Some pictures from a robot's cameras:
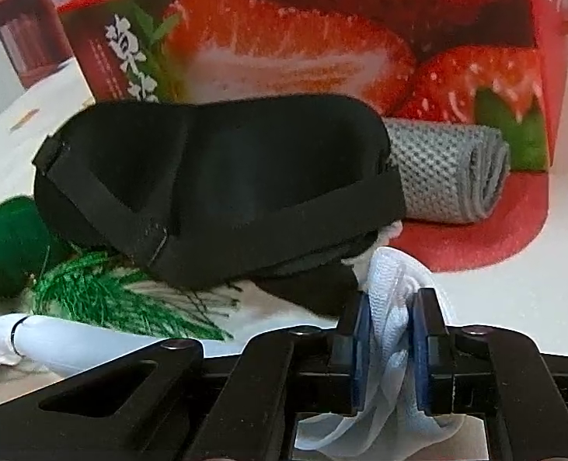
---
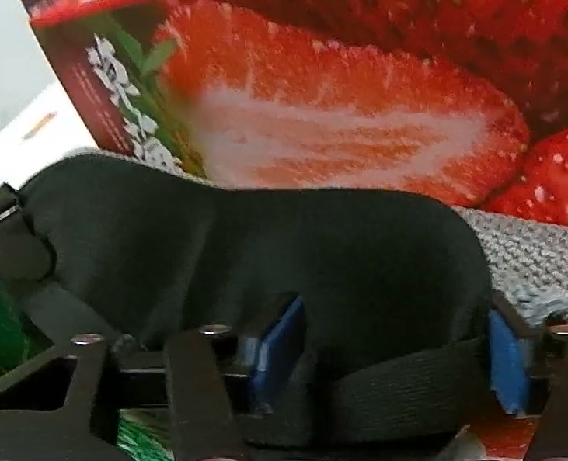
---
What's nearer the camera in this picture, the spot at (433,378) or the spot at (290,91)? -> spot at (433,378)
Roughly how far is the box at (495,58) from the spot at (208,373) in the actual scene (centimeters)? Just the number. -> 11.1
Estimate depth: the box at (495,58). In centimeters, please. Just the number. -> 14.3
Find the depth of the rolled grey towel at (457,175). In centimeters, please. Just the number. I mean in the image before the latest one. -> 23.6
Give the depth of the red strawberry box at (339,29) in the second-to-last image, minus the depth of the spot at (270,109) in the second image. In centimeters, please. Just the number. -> 5.4
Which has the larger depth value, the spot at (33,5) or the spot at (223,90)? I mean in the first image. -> spot at (33,5)
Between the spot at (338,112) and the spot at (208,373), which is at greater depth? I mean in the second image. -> spot at (338,112)
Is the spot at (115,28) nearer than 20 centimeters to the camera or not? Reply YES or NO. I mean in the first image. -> NO
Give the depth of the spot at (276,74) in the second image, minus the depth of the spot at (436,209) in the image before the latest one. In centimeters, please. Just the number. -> -5.6
